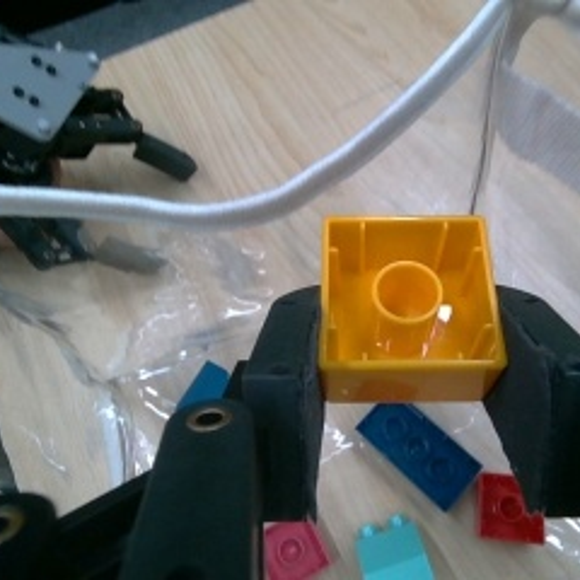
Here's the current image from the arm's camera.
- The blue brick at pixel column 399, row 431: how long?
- 61 mm
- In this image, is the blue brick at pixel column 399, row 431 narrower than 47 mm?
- yes
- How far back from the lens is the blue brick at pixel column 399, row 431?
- 283 mm
